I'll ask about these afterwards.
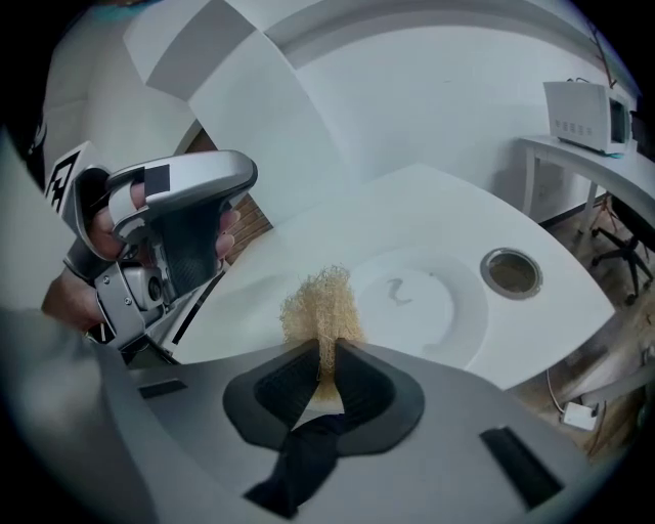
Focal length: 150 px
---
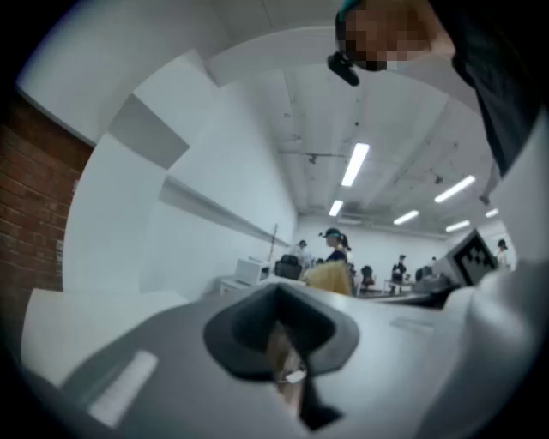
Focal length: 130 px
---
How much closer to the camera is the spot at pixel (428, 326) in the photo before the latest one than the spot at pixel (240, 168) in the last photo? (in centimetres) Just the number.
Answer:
120.4
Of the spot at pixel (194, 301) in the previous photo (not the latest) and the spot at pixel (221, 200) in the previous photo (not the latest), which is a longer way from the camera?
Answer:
spot at pixel (194, 301) in the previous photo (not the latest)
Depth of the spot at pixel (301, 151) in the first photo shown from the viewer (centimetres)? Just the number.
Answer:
46.5
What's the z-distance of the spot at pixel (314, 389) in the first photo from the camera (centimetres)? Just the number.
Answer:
9.5
